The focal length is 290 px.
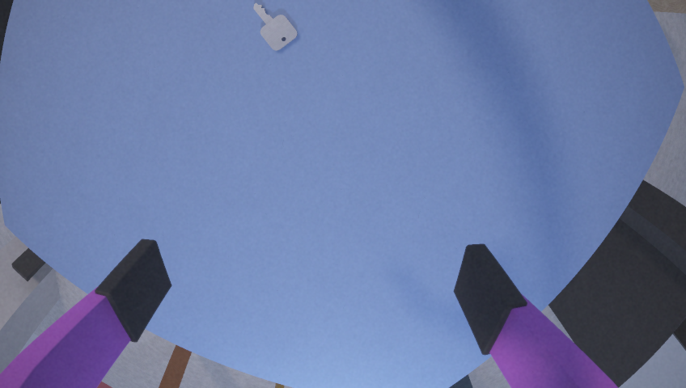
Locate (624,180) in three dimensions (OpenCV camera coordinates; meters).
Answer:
(0.441, -0.021, 0.305)

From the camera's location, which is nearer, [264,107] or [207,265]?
[264,107]

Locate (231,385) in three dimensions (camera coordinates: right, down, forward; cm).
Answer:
(-99.5, 171.2, 208.4)

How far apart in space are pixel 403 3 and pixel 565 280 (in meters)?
0.484

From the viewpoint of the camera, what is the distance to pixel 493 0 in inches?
8.43

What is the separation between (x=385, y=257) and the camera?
1.097ft

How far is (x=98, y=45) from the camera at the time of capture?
210 mm

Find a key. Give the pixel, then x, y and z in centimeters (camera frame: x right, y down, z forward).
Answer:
(276,29), at (-5.9, -14.4, 22.3)

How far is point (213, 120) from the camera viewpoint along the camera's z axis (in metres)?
0.258

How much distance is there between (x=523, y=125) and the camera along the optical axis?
0.270m

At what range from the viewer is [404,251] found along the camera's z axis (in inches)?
13.08

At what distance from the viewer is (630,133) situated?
27.3cm

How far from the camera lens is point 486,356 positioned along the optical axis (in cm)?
45.7

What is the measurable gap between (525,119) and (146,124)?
1.334 feet

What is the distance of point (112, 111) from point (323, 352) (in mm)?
443

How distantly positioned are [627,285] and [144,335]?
3.341 meters

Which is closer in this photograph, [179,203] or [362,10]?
[362,10]

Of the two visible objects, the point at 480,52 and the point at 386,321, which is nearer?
the point at 480,52
